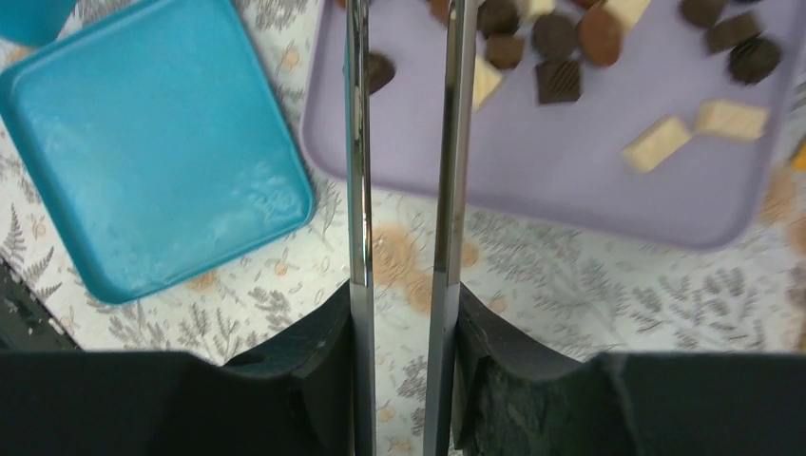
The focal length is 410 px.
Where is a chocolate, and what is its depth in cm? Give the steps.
Pixel: (555, 45)
Edges: (531, 35), (575, 35)
Span in pixels = 575 - 531 = 44 px
True span: about 2.7 cm
Distance from the camera = focal length * true span / span in pixels = 410 * 2.7 / 44 = 25.2 cm
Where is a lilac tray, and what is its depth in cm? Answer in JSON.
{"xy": [552, 175], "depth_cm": 27.9}
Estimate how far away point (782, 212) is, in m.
0.277
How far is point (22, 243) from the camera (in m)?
0.310
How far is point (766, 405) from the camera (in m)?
0.031
